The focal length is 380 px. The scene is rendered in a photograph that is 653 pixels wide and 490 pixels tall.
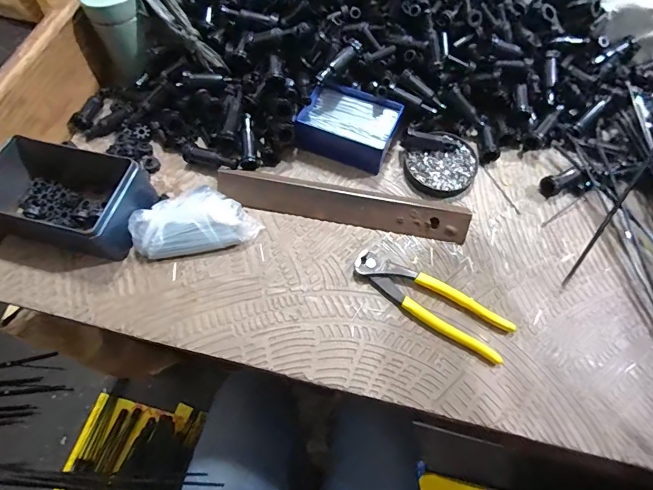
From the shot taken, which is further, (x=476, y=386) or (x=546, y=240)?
(x=546, y=240)

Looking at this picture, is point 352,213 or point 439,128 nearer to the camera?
point 352,213

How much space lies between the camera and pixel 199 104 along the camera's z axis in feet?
1.537

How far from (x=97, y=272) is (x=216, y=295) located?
13.4 centimetres

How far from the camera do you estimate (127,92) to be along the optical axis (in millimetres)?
512

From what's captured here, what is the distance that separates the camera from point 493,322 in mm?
386

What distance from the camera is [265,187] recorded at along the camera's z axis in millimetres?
440

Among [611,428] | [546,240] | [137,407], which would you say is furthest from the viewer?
[137,407]

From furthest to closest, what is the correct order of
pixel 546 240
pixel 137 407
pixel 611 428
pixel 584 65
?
1. pixel 137 407
2. pixel 584 65
3. pixel 546 240
4. pixel 611 428

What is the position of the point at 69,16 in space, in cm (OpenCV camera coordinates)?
(-30.3, -27.0, 44.9)

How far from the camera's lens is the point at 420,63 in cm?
46.5

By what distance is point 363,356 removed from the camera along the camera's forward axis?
0.374 meters

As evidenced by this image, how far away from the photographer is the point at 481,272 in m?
0.413

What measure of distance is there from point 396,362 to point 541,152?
12.98 inches

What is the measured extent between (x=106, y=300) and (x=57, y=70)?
0.284 metres

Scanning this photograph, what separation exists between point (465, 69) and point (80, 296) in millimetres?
515

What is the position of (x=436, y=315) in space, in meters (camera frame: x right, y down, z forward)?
(0.113, 0.072, 0.391)

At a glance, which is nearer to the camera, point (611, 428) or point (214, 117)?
point (611, 428)

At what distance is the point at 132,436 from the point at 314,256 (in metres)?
0.928

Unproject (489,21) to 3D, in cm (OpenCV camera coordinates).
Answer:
(20.0, -27.4, 46.7)

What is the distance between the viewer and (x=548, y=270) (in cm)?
41.6

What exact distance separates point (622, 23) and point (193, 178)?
1.939 feet

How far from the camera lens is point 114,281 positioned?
407 millimetres
